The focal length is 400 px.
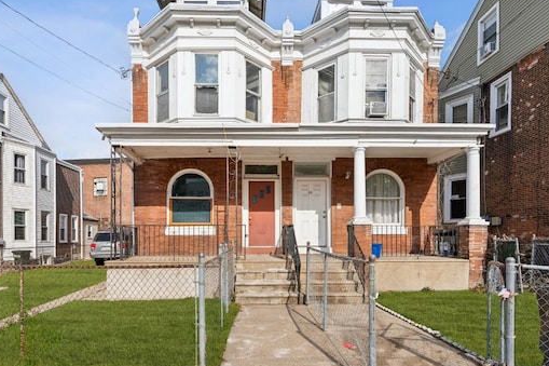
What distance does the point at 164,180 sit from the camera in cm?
1145

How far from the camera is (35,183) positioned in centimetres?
1992

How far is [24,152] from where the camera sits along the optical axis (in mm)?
19415

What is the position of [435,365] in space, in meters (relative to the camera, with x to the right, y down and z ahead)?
(1.95, 2.21, 5.01)

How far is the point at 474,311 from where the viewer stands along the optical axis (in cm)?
764

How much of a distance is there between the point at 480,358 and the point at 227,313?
13.2 ft

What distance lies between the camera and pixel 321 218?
1199 cm

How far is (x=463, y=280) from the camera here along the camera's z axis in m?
9.91

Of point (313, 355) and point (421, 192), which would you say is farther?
point (421, 192)

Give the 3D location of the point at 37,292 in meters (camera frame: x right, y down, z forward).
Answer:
(-5.95, 2.72, 9.87)

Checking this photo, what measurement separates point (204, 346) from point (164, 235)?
7.33 meters

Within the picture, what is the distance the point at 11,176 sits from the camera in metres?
18.5

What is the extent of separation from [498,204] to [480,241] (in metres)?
5.33

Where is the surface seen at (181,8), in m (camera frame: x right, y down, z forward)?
(-2.61, -4.92, 10.82)

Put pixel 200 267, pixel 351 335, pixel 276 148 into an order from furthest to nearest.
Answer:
pixel 276 148 → pixel 351 335 → pixel 200 267

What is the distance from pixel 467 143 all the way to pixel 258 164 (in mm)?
5675

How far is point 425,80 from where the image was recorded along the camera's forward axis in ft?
42.8

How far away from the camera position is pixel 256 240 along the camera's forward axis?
11798mm

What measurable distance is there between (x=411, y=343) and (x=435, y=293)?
4068 millimetres

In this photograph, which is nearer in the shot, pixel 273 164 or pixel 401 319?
pixel 401 319

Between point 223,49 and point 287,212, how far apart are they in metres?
5.08

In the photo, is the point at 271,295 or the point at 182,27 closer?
the point at 271,295

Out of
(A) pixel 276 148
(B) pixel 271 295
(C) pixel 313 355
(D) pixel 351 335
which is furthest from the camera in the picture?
(A) pixel 276 148
